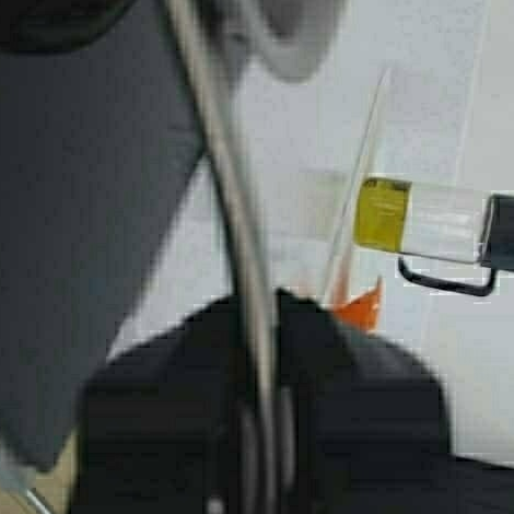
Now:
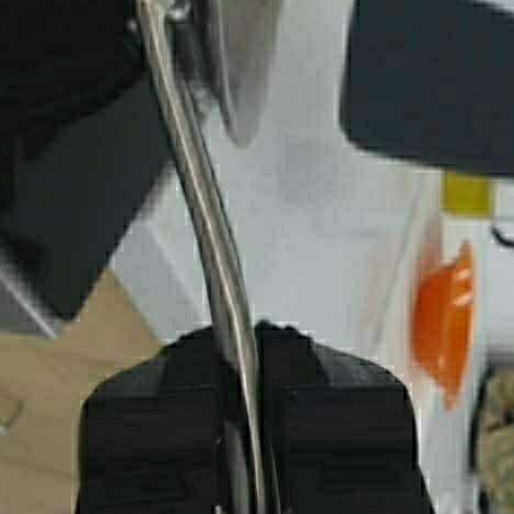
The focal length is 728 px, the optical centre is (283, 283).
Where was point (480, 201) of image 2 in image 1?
[393, 239]
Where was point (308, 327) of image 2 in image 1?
hidden
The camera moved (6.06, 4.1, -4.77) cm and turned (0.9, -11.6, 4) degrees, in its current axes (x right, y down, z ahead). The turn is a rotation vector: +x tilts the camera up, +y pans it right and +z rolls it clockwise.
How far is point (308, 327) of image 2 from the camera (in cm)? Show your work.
Same point in image 1: hidden, so can't triangulate
Depth ≈ 50.0 cm
